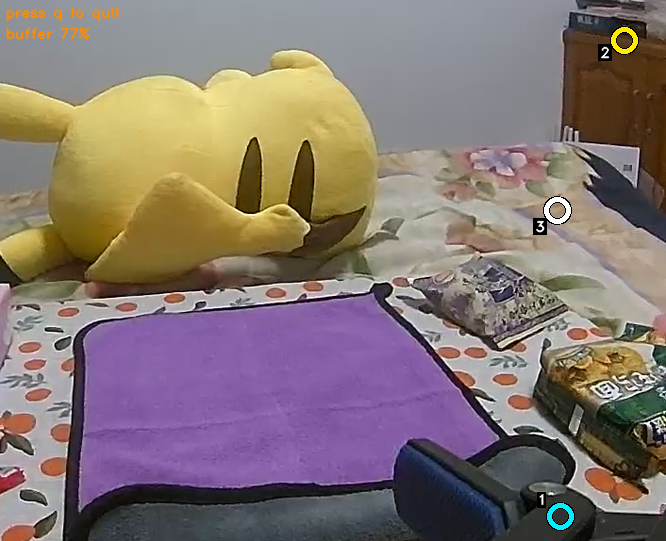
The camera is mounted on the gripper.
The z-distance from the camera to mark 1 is 9.4 cm.
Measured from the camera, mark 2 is 176.8 cm away.
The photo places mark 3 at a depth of 106.3 cm.
